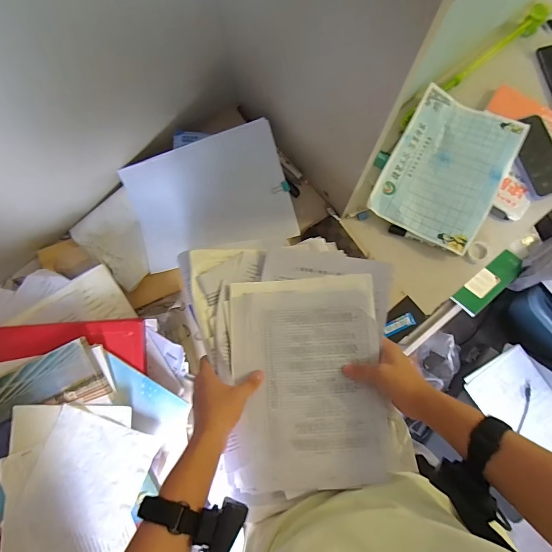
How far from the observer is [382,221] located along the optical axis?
696 mm

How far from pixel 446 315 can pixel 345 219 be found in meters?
0.632

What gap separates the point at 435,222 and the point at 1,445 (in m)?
0.810

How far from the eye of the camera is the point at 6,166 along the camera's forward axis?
579mm

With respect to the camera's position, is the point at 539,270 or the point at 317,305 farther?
the point at 539,270

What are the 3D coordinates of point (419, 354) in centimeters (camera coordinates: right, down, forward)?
(51.0, 28.1, 126.4)

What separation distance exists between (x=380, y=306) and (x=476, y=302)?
2.487ft

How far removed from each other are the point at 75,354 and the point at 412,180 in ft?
2.202

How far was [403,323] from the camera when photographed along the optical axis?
66.4cm

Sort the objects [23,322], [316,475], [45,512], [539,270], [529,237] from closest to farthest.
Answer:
1. [316,475]
2. [45,512]
3. [23,322]
4. [539,270]
5. [529,237]

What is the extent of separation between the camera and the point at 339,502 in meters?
0.464

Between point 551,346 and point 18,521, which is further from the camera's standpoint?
point 551,346

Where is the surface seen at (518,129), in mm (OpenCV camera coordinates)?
(458, -277, 672)

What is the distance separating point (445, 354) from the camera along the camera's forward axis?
3.752 feet

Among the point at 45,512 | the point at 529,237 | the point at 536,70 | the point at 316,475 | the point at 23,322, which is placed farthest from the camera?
the point at 529,237

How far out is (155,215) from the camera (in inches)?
26.87

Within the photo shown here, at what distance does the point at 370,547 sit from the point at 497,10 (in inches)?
59.16

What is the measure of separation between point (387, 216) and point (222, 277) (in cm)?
34.6

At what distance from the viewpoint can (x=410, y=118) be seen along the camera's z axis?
2.288 ft

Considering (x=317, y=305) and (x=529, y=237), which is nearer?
(x=317, y=305)

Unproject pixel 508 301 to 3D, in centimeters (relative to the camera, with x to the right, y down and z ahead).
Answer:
(80.0, 8.7, 122.2)

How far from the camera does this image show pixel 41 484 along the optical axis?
1.765ft

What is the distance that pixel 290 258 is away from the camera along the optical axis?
1.863 feet
